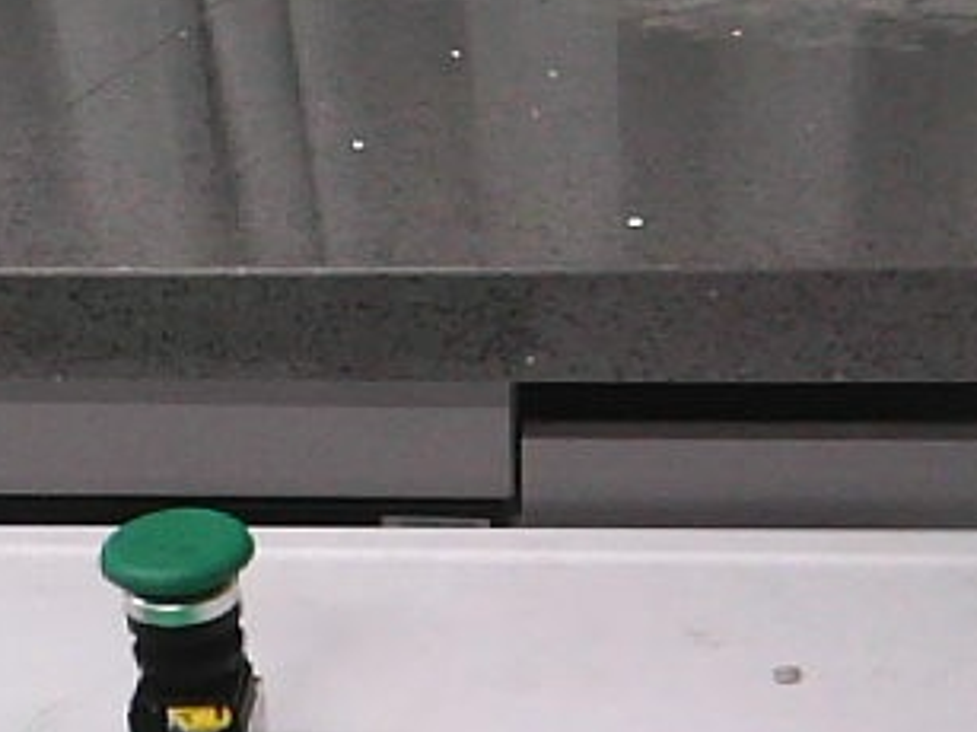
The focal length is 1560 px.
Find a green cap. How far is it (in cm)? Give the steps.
Location: (173, 555)
Endpoints: (103, 555), (253, 555)
Size in pixels = 253 - 103 = 150 px
Actual size ≈ 3.7 cm
Distance from the camera = focal length · actual size / size in pixels = 1560 · 3.7 / 150 = 38.5 cm
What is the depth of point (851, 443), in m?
0.539
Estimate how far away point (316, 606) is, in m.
0.515
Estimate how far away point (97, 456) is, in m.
0.568
